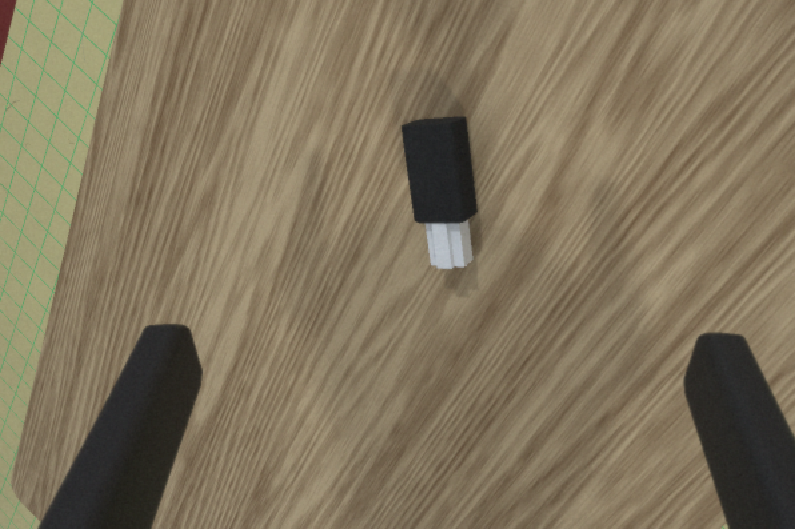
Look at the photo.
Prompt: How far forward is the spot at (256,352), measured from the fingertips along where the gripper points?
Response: 0.115 m

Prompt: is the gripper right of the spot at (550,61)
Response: No

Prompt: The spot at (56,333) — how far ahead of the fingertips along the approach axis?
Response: 0.159 m

